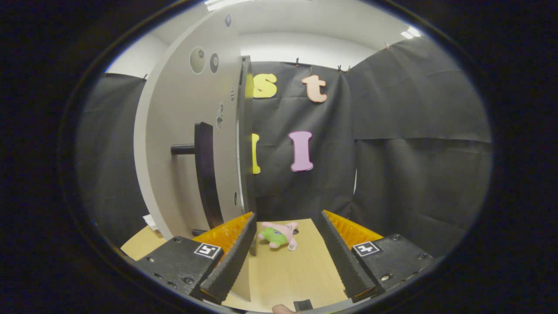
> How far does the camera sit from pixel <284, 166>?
Somewhere near 101.2cm.
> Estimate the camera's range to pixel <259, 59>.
That's 89.3cm.
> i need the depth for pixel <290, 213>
Roughly 106.6cm.
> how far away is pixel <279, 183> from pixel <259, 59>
It comes to 121.9cm.
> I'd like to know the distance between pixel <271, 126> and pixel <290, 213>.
Around 79.4cm, point to point.
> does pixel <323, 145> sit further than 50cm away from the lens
Yes.
